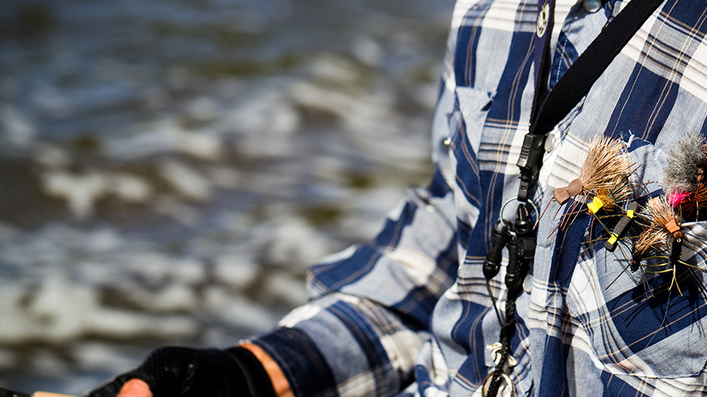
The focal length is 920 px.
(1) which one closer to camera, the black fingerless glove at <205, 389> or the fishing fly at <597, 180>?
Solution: the fishing fly
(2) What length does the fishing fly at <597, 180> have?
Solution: 65 mm
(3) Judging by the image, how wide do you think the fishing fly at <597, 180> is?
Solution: 33 mm
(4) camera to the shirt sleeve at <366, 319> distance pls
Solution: 725 mm
